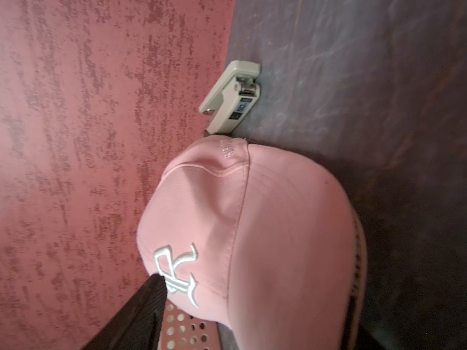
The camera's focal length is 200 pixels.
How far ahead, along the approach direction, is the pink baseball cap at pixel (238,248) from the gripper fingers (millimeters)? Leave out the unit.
17
